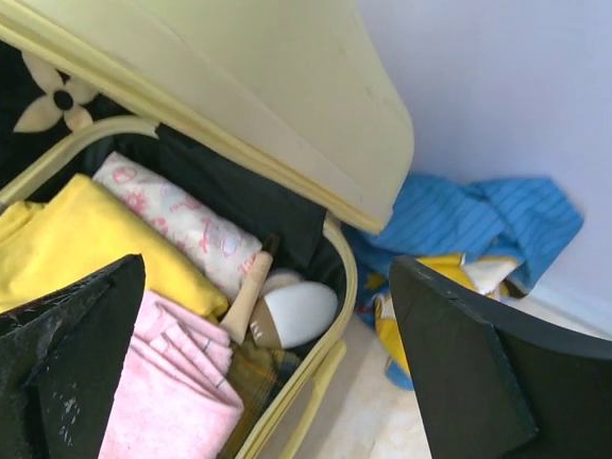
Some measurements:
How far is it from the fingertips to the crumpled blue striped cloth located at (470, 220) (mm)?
Approximately 309mm.
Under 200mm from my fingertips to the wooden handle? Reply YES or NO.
NO
